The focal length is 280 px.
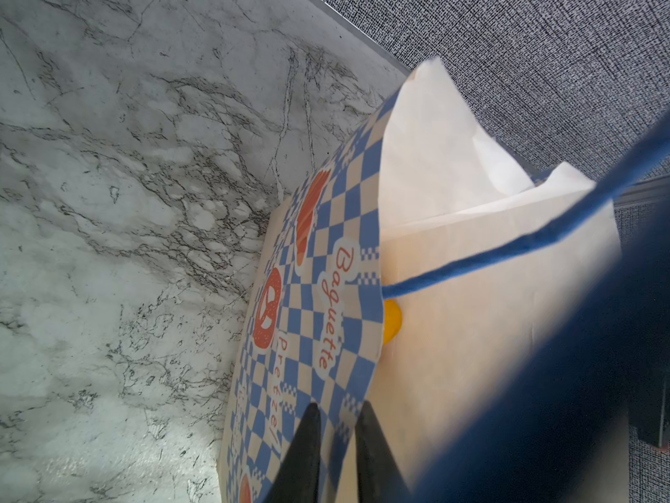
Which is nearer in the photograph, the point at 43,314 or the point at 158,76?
the point at 43,314

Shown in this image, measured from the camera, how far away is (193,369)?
0.294m

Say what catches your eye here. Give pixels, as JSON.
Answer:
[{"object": "checkered wall", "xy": [331, 279]}]

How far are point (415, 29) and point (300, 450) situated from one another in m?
0.533

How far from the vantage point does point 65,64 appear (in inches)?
10.42

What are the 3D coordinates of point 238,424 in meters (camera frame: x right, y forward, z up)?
(-0.051, 0.147, -0.086)

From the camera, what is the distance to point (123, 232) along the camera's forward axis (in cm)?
27.5

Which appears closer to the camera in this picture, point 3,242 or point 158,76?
point 3,242

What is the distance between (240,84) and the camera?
341 millimetres

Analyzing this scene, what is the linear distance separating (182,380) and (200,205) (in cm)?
17.5

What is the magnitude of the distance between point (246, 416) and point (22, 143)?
30.4cm

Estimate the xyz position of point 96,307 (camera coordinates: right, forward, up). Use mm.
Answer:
(-224, 261, -49)

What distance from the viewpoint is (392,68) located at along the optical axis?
1.532 ft

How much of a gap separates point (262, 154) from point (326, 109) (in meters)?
0.119

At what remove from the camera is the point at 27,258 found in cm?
24.2

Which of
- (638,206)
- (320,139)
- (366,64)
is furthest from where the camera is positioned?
(638,206)

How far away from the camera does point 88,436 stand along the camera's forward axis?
25.1 centimetres

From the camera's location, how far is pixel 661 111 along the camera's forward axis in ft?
1.575
